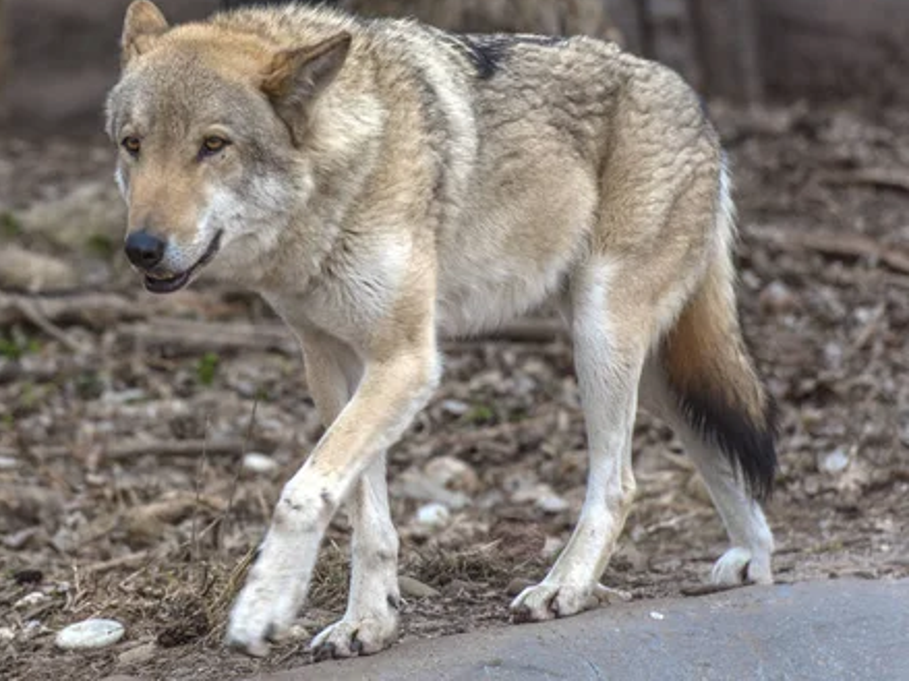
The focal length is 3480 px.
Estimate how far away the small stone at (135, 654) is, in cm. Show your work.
Edge pixels: (117, 663), (157, 647)
True span ≈ 10.9 cm
Span in the image = √((157 - 117)² + (663 - 647)²) = 43 px
Distance from the camera = focal length · true span / span in the image = 3480 · 10.9 / 43 = 882.1 cm
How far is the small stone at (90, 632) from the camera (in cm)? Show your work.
Edge pixels: (54, 639), (125, 629)
True span ≈ 18.9 cm
Span in the image = √((125 - 54)² + (639 - 629)²) = 72 px
Distance from the camera = focal length · true span / span in the image = 3480 · 18.9 / 72 = 913.5 cm
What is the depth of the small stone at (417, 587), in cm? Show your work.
Edge pixels: (399, 581), (440, 595)
True span ≈ 11.9 cm
Span in the image = √((440 - 399)² + (595 - 581)²) = 43 px
Distance from the camera = focal length · true span / span in the image = 3480 · 11.9 / 43 = 963.1 cm
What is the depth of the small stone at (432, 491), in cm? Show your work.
Edge pixels: (399, 475), (461, 508)
True span ≈ 25.0 cm
Span in the image = √((461 - 399)² + (508 - 475)²) = 70 px
Distance from the camera = focal length · true span / span in the image = 3480 · 25.0 / 70 = 1242.9 cm
